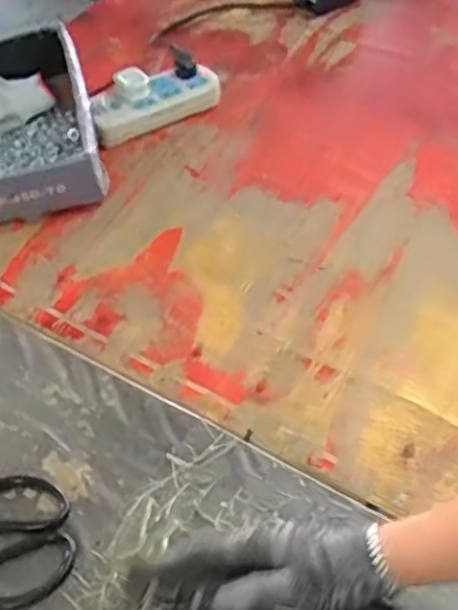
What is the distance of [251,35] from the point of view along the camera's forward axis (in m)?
1.181

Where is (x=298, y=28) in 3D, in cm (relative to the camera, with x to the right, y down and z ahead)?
(11.4, -46.0, 115.9)

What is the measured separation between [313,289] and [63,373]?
11.32 inches

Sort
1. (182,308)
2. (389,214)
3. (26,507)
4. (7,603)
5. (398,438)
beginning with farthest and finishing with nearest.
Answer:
(389,214) > (182,308) > (398,438) > (26,507) > (7,603)

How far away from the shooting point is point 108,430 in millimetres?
600

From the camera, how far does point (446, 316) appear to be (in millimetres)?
708

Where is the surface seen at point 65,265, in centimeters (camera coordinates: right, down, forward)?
(-19.4, -4.6, 76.5)

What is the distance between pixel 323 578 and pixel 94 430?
0.901 feet

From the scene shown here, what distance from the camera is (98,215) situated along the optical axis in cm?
81.8

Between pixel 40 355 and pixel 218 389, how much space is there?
192 mm

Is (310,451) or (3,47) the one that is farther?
(3,47)

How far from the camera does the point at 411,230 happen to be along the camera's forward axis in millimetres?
792

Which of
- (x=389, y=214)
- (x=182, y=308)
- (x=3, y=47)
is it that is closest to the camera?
(x=182, y=308)

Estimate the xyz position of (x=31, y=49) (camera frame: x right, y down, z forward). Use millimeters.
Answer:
(-269, -343, 906)

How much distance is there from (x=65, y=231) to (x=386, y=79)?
61.4cm

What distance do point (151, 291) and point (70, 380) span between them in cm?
14.2

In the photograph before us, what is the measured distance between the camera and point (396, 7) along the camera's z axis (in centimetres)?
119.4

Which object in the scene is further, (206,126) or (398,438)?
(206,126)

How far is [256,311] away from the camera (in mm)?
709

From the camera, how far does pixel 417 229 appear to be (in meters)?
0.800

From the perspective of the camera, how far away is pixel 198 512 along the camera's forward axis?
540 millimetres

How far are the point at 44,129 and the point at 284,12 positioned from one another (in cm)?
50.8

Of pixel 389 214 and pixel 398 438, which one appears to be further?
pixel 389 214
